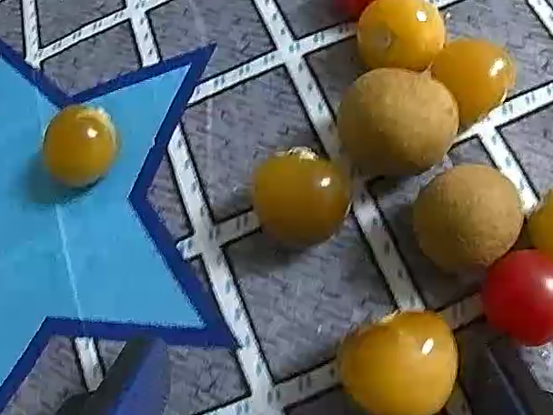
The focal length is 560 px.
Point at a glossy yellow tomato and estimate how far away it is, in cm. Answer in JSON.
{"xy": [397, 366], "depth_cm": 10.3}
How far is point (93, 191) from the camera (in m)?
0.146
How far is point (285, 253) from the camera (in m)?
0.135
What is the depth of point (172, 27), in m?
0.166
